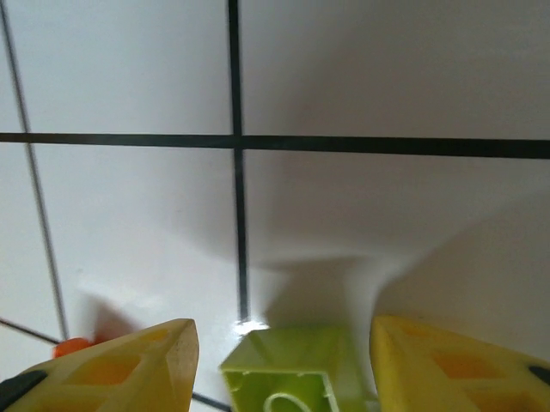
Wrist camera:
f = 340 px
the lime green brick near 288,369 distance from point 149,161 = 79 mm
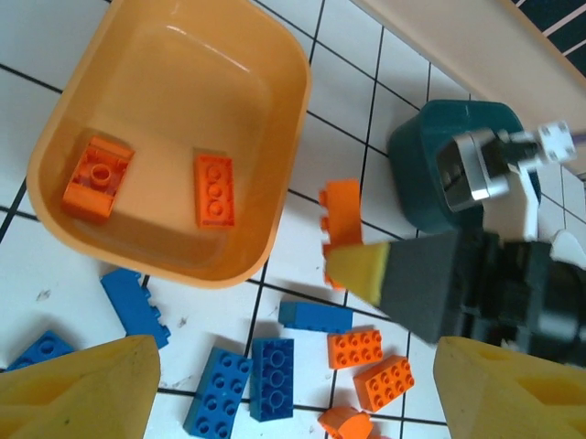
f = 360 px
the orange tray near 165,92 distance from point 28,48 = 101 mm
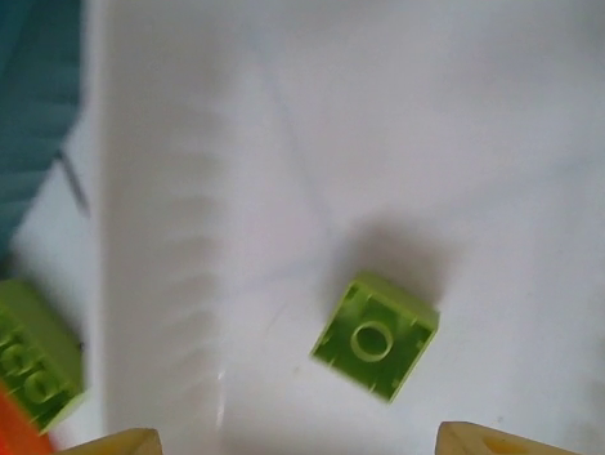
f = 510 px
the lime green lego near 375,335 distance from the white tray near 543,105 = 92 mm
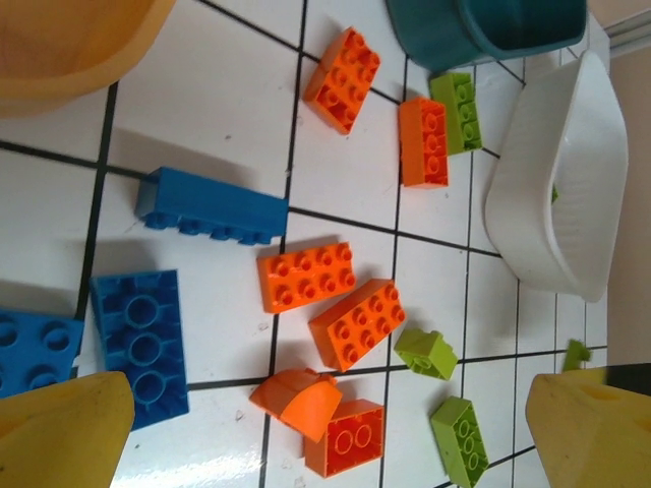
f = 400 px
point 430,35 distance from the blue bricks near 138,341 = 271 mm
